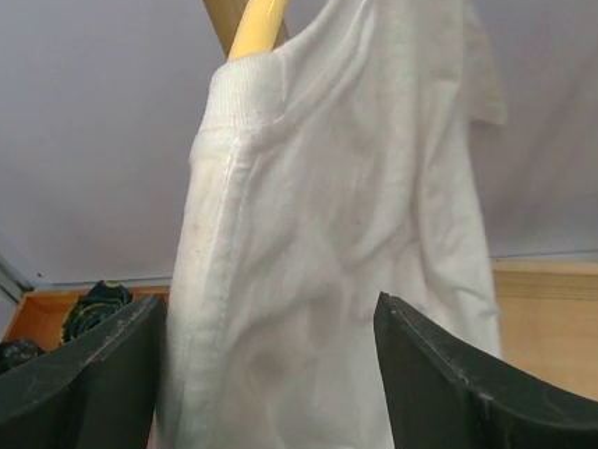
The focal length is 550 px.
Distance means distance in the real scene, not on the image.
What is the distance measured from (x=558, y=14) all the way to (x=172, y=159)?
38.4 cm

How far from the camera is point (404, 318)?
0.407 ft

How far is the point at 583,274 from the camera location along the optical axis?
1.849 feet

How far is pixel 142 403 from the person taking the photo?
4.84 inches

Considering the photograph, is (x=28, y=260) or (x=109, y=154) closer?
(x=109, y=154)

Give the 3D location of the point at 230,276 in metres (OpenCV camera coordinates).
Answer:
(-0.016, 0.012, 0.128)

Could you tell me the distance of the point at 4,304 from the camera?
31.13 inches

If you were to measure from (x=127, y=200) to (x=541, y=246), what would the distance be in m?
0.491

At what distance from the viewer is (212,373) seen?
0.124 m

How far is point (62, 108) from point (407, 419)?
20.89 inches

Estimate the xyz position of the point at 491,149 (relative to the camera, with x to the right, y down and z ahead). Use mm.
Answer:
(189, -73, 547)

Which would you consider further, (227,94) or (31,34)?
(31,34)

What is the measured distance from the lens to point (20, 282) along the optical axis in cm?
79.9

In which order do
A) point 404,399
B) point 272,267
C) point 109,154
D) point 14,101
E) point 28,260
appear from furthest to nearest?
1. point 28,260
2. point 109,154
3. point 14,101
4. point 272,267
5. point 404,399

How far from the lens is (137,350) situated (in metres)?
0.119

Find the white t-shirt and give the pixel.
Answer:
(312,251)

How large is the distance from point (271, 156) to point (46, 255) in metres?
0.709

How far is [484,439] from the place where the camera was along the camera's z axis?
7.3 centimetres
